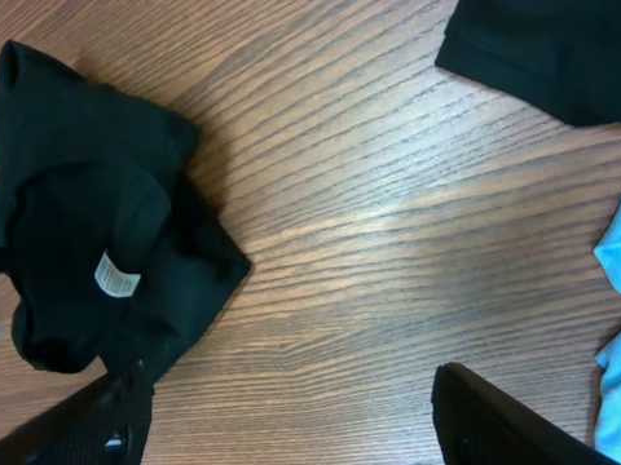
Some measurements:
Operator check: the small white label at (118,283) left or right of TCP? Left
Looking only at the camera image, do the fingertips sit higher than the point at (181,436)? Yes
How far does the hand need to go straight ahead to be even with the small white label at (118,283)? Around 168 millimeters
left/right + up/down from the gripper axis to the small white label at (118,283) Left by 117 millimeters / down by 78 millimeters
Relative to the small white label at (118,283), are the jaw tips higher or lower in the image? Lower
